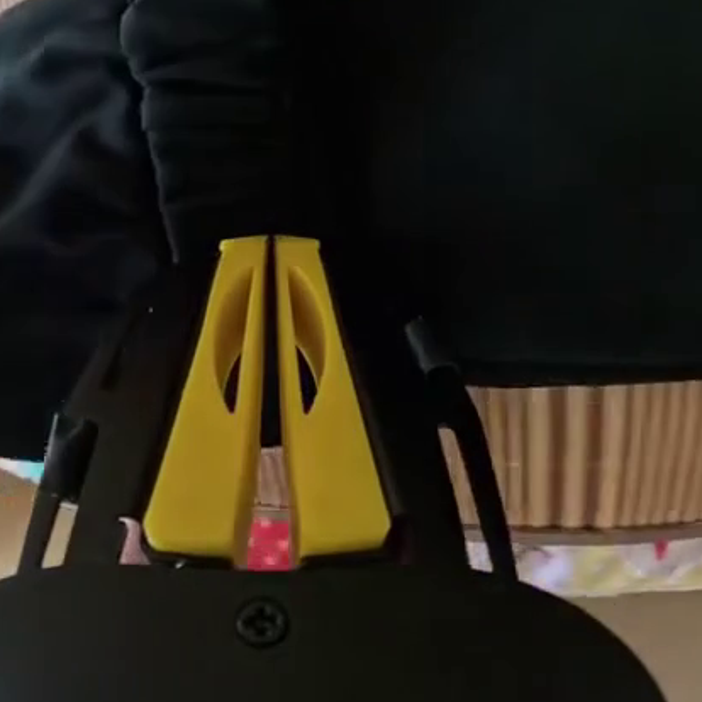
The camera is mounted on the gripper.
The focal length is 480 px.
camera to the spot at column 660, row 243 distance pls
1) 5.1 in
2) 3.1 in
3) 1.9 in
1)
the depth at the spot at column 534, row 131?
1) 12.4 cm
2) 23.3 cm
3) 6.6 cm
1)
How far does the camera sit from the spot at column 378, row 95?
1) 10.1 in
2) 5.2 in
2)
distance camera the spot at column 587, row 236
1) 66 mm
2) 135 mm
2)
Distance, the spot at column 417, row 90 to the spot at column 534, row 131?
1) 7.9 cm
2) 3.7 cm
2)
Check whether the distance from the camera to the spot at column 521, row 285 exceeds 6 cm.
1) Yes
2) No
1)
